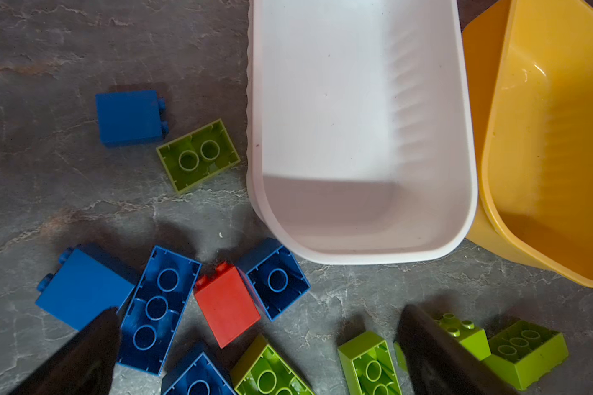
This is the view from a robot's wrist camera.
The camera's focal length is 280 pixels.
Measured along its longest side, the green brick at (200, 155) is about 2 in.
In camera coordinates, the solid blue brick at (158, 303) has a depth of 7 in.
